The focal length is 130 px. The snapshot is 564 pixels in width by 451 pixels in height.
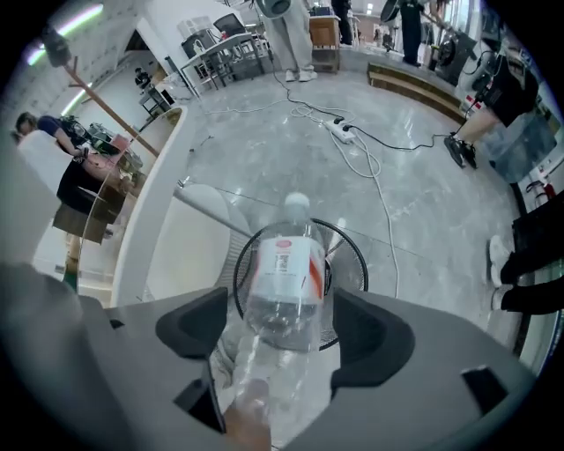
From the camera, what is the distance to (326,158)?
595mm

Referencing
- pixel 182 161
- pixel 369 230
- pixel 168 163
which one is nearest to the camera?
pixel 168 163

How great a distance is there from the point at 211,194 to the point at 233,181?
30.3 centimetres

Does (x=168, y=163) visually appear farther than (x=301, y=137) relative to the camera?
No

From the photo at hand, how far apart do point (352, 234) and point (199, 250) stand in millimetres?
515

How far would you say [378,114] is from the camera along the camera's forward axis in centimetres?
65.1

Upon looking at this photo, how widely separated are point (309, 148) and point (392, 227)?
0.544 m

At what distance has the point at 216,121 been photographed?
40.52 inches

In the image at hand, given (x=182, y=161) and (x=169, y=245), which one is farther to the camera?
(x=169, y=245)

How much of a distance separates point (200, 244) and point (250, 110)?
121.8cm

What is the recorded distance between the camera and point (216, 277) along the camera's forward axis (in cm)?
30.0

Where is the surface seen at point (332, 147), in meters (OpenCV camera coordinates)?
(0.273, -0.385, 0.613)

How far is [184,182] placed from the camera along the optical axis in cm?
79.0

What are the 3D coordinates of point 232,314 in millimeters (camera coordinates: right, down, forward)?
(-191, 372, 441)

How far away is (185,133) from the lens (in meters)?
0.126

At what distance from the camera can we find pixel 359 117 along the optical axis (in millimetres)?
667

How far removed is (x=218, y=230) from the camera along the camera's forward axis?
13.64 inches

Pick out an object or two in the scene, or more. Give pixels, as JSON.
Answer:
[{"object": "bottle", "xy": [285, 273]}]
